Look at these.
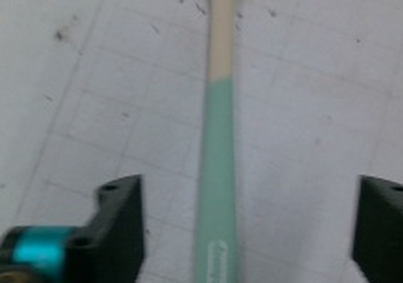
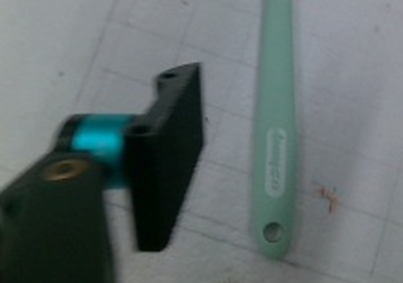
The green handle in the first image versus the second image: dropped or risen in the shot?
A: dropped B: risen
A
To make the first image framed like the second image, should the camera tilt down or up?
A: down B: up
A
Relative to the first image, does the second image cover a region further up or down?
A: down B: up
A
